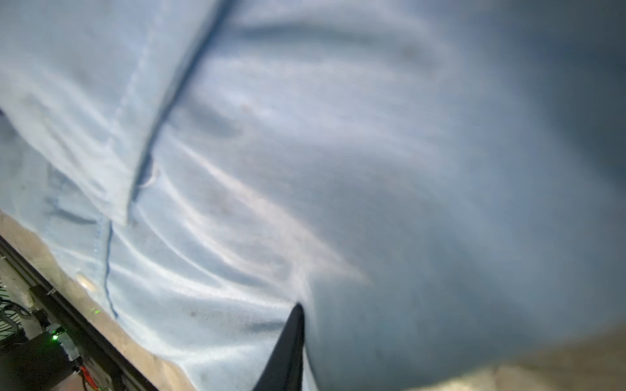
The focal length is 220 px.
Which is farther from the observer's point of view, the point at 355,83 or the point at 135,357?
the point at 135,357

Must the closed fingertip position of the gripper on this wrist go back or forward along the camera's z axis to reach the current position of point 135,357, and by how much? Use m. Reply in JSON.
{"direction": "forward", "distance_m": 0.137}

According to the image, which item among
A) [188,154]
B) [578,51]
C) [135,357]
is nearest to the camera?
[578,51]

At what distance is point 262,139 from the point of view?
61 mm

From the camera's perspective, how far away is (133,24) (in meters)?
0.06

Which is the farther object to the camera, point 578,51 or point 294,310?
point 294,310

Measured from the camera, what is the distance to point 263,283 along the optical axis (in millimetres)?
101

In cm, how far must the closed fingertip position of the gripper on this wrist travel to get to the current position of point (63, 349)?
38.6

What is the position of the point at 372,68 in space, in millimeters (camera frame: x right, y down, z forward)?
(12, -28, 53)

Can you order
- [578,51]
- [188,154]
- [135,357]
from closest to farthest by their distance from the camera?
[578,51]
[188,154]
[135,357]

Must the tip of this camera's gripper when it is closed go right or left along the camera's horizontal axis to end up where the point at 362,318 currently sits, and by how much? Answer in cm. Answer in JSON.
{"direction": "right", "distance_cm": 1.7}

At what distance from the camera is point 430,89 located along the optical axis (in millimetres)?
54

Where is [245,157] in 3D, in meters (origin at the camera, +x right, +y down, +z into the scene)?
(-0.022, -0.010, 0.065)

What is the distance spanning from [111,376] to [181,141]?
0.35 metres

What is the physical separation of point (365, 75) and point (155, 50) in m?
0.06

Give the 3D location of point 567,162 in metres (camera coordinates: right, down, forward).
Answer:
(0.060, -0.007, 0.053)

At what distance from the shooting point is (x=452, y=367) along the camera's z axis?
0.08 meters

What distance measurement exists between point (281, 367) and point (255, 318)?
2.22 inches

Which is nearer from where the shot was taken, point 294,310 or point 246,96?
point 246,96

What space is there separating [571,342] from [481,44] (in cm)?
8.1

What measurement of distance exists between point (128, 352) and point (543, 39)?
1.227 feet

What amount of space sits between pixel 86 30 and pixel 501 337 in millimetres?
158

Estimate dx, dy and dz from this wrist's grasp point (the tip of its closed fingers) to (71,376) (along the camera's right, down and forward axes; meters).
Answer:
(-0.321, 0.171, 0.188)

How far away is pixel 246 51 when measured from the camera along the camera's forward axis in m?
0.06

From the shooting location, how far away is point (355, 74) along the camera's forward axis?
0.174 ft

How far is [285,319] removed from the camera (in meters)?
0.11

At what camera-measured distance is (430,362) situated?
81 mm
